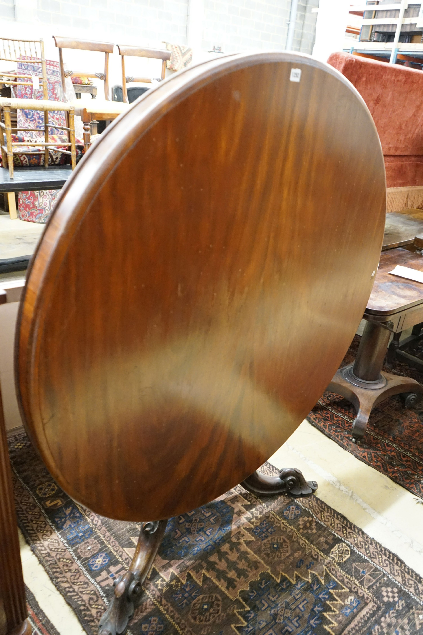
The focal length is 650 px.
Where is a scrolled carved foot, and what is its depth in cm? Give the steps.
Location: (280, 483)
Edge pixels: (242, 482), (316, 484)
Span in the image = √((316 − 242)² + (484 − 482)²) = 74 px
True span ≈ 28.4 cm
Depth = focal length × true span ÷ span in the image = 650 × 28.4 ÷ 74 = 249.5 cm
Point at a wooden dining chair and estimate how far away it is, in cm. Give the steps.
Location: (84, 47)
Edge pixels: (52, 36), (108, 76)
Span in the image = √((108 − 52)² + (76 − 36)²) = 69 px
True span ≈ 45.8 cm
Depth = focal length × true span ÷ span in the image = 650 × 45.8 ÷ 69 = 431.4 cm
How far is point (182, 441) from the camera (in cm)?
183.5
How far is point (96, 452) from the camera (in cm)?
172.4
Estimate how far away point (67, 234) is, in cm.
158.2
